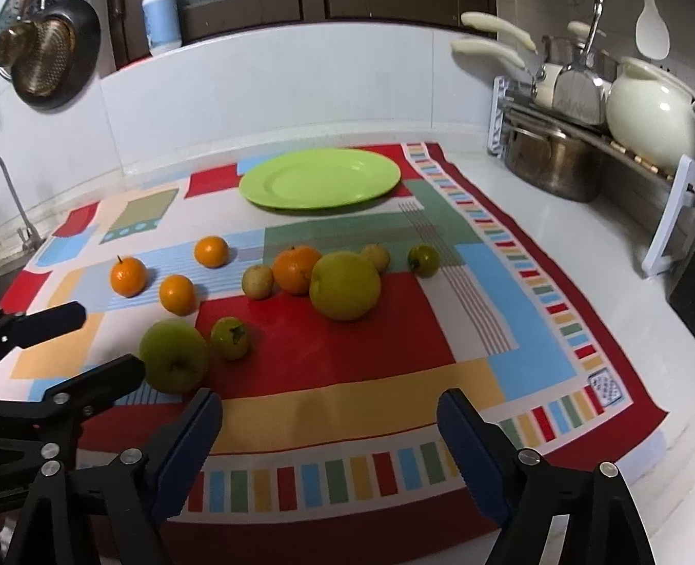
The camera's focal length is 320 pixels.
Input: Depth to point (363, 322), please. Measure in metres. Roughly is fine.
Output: It's roughly 0.23 m from the lens.
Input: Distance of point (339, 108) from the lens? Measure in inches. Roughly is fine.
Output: It's 19 in away.
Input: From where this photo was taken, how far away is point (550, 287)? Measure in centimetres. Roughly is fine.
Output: Maybe 26 cm.
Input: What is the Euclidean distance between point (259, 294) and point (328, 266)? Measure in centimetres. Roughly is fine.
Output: Roughly 7 cm in a straight line.
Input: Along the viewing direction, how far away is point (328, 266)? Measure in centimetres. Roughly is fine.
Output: Depth: 22 cm.
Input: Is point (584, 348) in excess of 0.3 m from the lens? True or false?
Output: false
